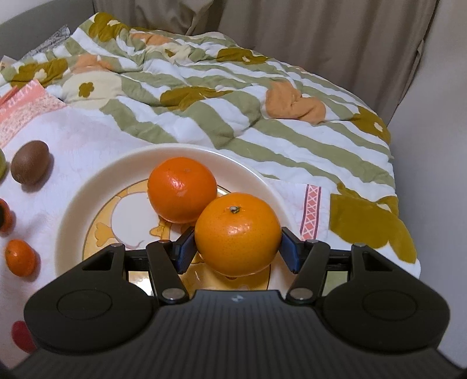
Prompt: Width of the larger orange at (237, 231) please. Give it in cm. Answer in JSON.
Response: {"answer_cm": 4.9}

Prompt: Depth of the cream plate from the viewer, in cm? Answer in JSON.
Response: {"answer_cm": 17.8}

